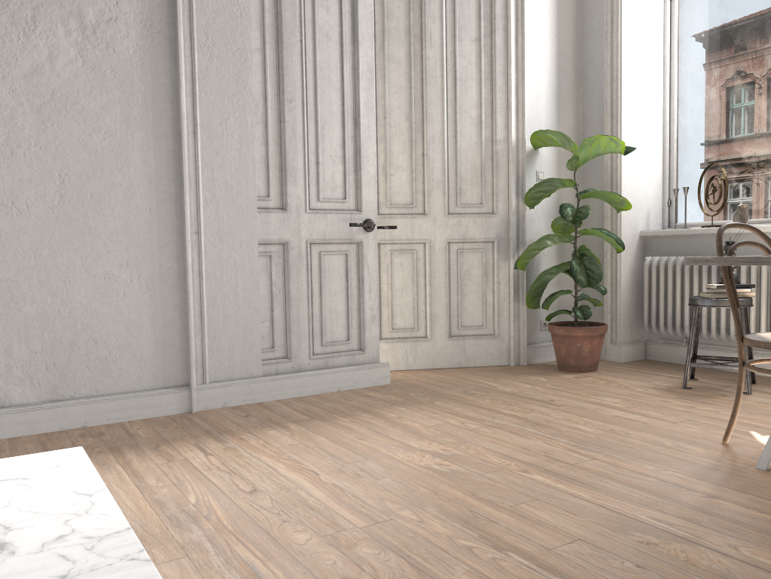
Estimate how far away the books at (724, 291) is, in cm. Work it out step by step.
Edge pixels: (701, 292), (753, 291)
True span ≈ 30.5 cm
Apparent span = √((753 − 701)² + (292 − 291)²) = 52 px
Focal length ≈ 670 px
Distance = focal length × true span ÷ apparent span = 670 × 30.5 ÷ 52 = 393.0 cm
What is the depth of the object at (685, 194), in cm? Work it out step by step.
Edge pixels: (685, 186), (685, 228)
True span ≈ 29.5 cm
Apparent span = 228 − 186 = 42 px
Distance = focal length × true span ÷ apparent span = 670 × 29.5 ÷ 42 = 470.6 cm
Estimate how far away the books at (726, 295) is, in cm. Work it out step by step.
Edge pixels: (699, 295), (755, 295)
True span ≈ 32.8 cm
Apparent span = 755 − 699 = 56 px
Distance = focal length × true span ÷ apparent span = 670 × 32.8 ÷ 56 = 392.4 cm
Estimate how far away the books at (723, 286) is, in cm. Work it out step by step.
Edge pixels: (704, 287), (755, 286)
True span ≈ 29.3 cm
Apparent span = √((755 − 704)² + (287 − 286)²) = 51 px
Distance = focal length × true span ÷ apparent span = 670 × 29.3 ÷ 51 = 384.9 cm
